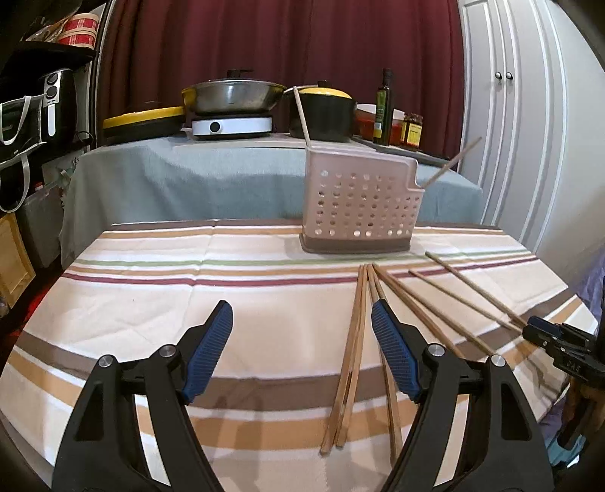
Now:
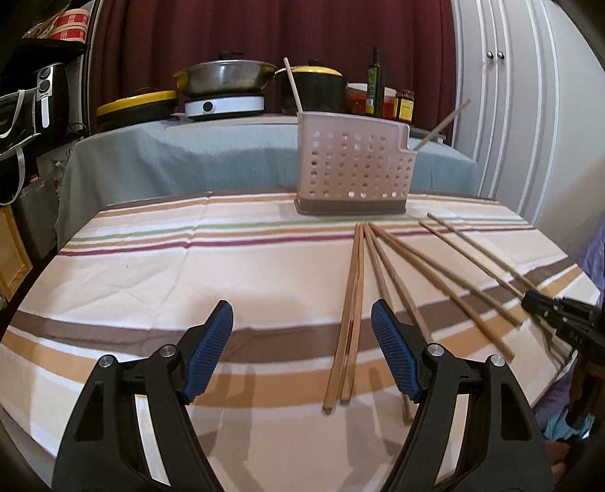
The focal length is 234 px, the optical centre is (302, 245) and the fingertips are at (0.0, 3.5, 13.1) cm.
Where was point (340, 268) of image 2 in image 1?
[343, 316]
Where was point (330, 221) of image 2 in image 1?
[334, 261]
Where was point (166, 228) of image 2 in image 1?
[172, 260]
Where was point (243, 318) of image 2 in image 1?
[249, 366]
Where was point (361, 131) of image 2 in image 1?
[369, 171]
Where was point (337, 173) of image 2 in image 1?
[343, 213]
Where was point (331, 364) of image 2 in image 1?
[330, 412]
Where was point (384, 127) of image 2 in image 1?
[393, 166]
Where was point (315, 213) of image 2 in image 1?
[320, 251]
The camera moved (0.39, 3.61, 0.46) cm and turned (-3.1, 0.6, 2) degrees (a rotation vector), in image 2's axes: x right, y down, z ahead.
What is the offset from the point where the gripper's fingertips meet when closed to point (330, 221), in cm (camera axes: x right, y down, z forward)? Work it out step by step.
Same point in image 1: (334, 261)
Lens distortion: small
With the camera's turn undone = (334, 261) rotated by (3.1, -0.6, -2) degrees = (332, 247)
Parallax in y = 247 - 221 = 26 px
Pixels from centre = 247 - 245 = 2 px
Depth = (focal length * move down - pixels from centre * move ahead) / parallax = (234 * 3.61 - 2 * 0.46) / 26 = (844.74 - 0.92) / 26 = 843.82 / 26 = 32.5 cm
Right of the camera = (x - centre x) * depth / focal length = (330 - 302) * 32.5 / 234 = 3.9 cm
Down from the camera = (y - centre y) * depth / focal length = (221 - 245) * 32.5 / 234 = -3.3 cm
Offset = (right, down, depth) - fingertips = (3.9, -3.3, 32.5) - (0.0, 3.5, 13.1) = (3.9, -6.8, 19.4) cm
Between the fingers? no
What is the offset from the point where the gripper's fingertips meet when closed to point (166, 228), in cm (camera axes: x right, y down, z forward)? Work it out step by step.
Same point in image 1: (172, 260)
Lens distortion: too large to triangulate
Depth by eye ~ 29.1 cm
Right of the camera ~ -19.3 cm
Down from the camera ~ -2.4 cm
Offset = (right, down, depth) - fingertips = (-19.3, -2.4, 29.1) - (0.0, 3.5, 13.1) = (-19.3, -5.9, 16.0) cm
Between the fingers? no
